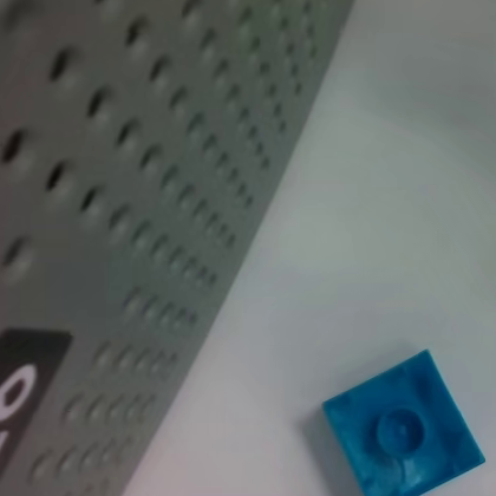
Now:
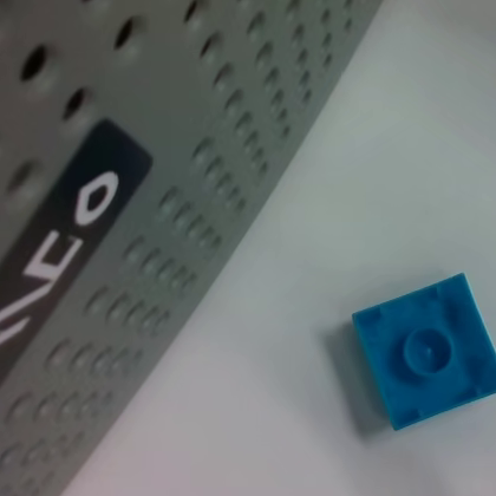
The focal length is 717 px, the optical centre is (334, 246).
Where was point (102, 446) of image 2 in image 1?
out of view
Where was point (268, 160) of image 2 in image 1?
[215, 271]
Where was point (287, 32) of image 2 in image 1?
[208, 165]
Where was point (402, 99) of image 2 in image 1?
[351, 176]
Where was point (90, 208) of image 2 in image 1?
[8, 403]
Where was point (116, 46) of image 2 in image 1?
[4, 266]
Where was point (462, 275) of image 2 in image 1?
[427, 352]
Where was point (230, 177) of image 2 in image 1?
[173, 304]
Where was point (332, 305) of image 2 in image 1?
[303, 391]
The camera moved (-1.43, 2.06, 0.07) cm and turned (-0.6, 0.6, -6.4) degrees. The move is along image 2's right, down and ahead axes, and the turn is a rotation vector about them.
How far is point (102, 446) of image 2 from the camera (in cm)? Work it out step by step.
Same point in image 1: out of view, so can't triangulate
Depth ≈ 19.2 cm
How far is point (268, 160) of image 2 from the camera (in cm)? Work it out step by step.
Same point in image 1: (215, 271)
Lens distortion: small
With the camera's turn undone = (215, 271) rotated by (0.6, -0.6, 6.4) degrees = (206, 250)
Disparity in y = 250 − 160 = 90 px
Pixels from centre = 250 − 246 = 4 px
Depth = (focal length × move down − pixels from centre × move ahead) / disparity = (717 × 2.06 − 4 × 0.07) / 90 = (1477.02 − 0.28) / 90 = 1476.74 / 90 = 16.4 cm
